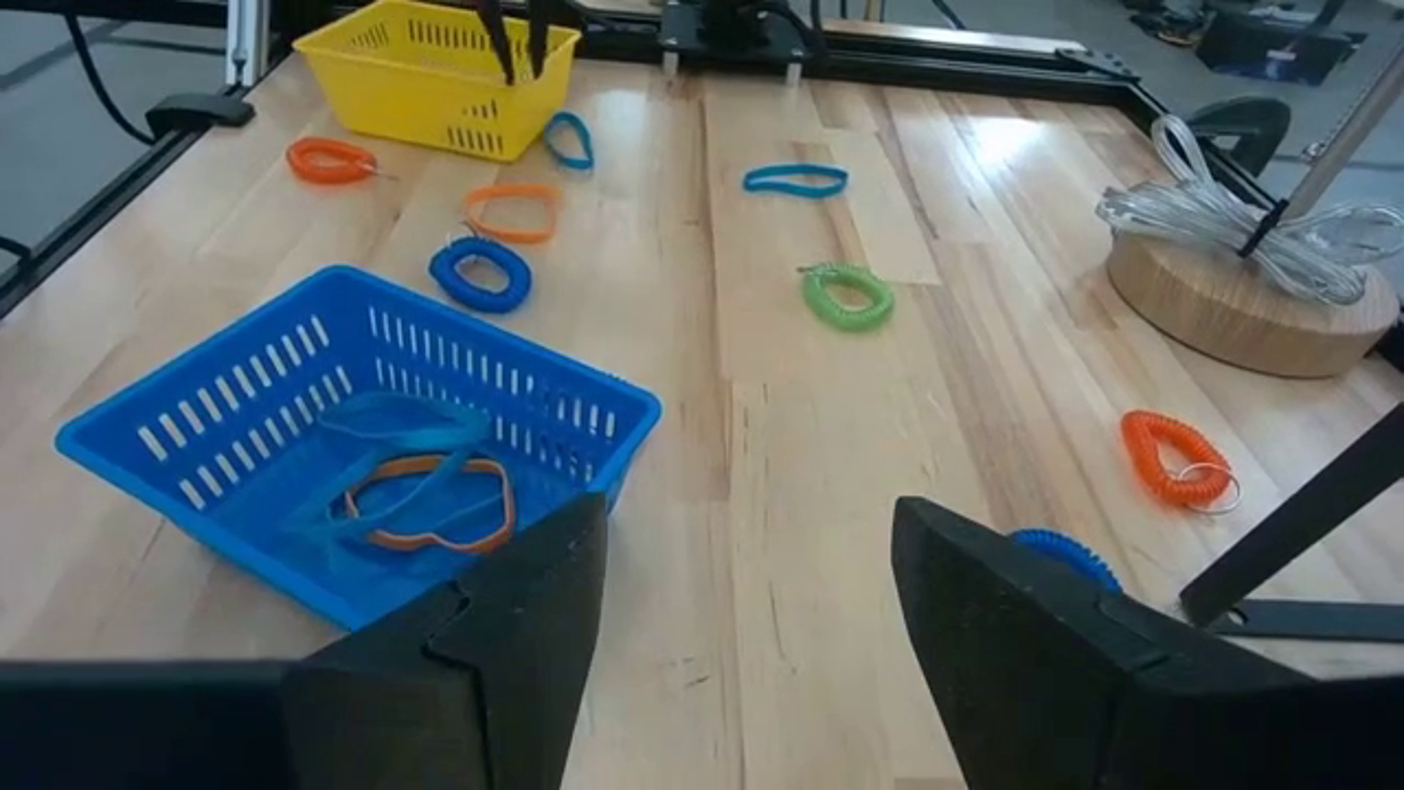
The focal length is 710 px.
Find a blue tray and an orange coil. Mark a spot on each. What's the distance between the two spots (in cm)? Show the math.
Blue tray: at (207, 439), depth ~ 25.1 cm
Orange coil: at (1148, 429), depth ~ 33.4 cm
Gap across the image ~ 38.9 cm
Depth gap = 33.4 - 25.1 = 8.3 cm
Straight-line distance = sqrt(gap across the image**2 + depth gap**2) = sqrt(38.9**2 + 8.3**2) = 39.8 cm
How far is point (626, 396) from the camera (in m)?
0.25
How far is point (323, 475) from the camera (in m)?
0.28
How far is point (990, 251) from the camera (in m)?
0.45
